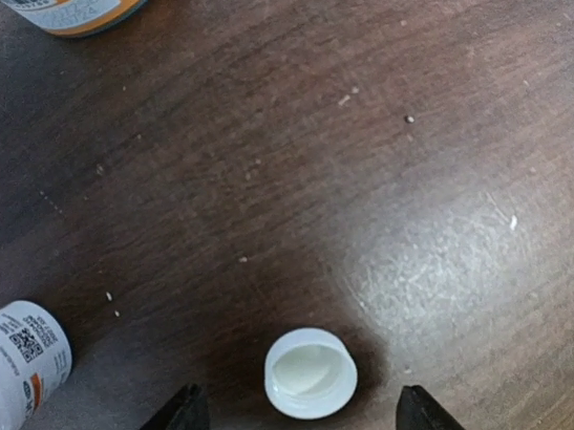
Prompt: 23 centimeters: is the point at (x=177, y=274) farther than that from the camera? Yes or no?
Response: No.

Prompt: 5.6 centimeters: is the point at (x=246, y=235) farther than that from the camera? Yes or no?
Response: Yes.

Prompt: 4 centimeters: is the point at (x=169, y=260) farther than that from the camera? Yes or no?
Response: Yes.

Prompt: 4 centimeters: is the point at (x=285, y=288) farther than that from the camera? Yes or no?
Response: Yes.

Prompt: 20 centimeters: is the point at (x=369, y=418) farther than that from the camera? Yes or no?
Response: No.

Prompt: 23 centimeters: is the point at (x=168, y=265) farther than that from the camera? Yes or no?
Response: No.

